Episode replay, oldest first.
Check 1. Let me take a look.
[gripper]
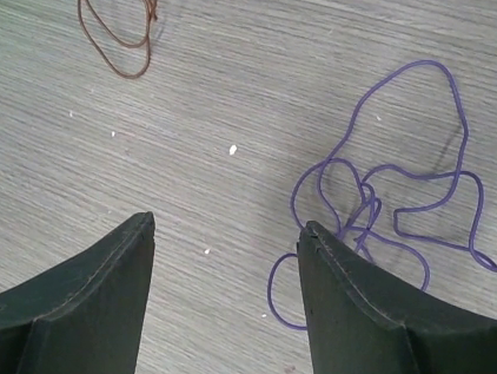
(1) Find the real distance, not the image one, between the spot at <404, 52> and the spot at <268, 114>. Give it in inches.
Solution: ~3.0 in
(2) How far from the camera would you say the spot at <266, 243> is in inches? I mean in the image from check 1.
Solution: ~10.4 in
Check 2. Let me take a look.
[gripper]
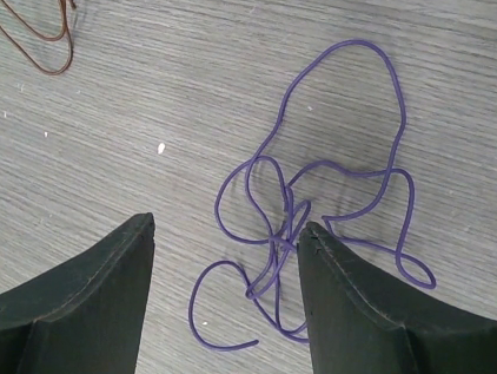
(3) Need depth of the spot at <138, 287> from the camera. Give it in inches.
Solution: ~5.0 in
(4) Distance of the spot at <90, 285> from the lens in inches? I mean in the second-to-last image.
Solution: ~3.5 in
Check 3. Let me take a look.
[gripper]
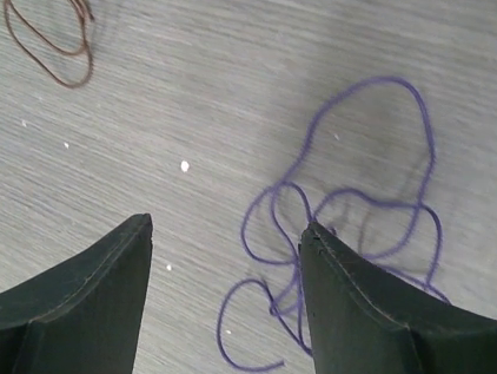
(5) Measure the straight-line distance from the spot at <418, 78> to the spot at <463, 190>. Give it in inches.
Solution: ~2.0 in
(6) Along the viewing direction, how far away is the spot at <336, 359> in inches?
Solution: ~3.9 in
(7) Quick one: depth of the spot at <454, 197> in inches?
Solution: ~7.8 in
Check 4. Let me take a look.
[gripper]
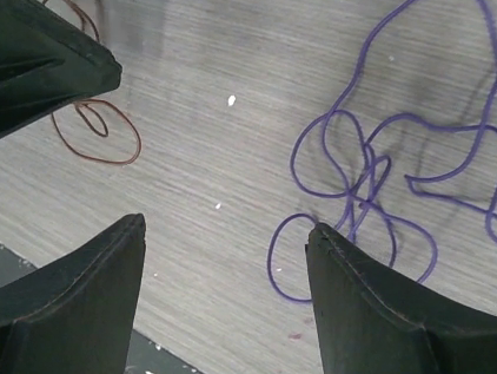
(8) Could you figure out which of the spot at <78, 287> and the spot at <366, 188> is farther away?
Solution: the spot at <366, 188>
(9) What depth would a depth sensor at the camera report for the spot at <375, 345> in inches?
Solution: ~3.1 in
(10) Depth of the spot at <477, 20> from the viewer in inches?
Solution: ~7.0 in
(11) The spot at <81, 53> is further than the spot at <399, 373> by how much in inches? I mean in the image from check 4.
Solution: ~5.1 in
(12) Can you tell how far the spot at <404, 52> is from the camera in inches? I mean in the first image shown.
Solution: ~9.3 in
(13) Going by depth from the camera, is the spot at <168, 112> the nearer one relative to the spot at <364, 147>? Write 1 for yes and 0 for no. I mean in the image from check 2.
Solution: 0
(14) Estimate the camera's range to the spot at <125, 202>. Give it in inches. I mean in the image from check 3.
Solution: ~10.4 in
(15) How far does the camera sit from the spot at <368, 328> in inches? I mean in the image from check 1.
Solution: ~3.0 in
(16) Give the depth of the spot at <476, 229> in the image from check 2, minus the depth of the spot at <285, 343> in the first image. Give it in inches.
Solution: -2.8 in
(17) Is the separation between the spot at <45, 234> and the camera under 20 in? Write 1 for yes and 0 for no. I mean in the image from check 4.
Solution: 1
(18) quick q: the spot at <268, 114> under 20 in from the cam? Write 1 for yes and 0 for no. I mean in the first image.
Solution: 1
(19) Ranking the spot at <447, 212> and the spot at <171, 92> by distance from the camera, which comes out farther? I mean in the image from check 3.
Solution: the spot at <171, 92>
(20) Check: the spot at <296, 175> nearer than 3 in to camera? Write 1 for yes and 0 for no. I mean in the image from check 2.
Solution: 0
